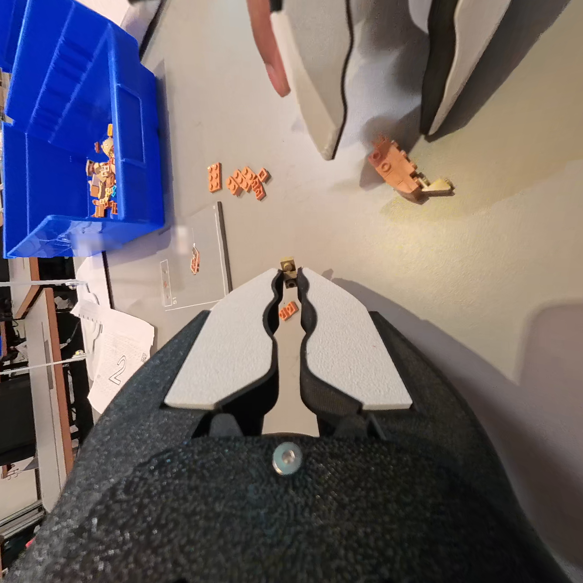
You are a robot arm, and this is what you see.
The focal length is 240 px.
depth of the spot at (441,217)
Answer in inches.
5.0
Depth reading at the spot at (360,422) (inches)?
2.3
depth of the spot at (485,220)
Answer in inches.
4.6
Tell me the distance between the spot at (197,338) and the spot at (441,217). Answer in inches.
5.2
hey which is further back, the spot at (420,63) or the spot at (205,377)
spot at (420,63)
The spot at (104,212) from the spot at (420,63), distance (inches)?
17.9
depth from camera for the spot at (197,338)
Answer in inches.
3.2
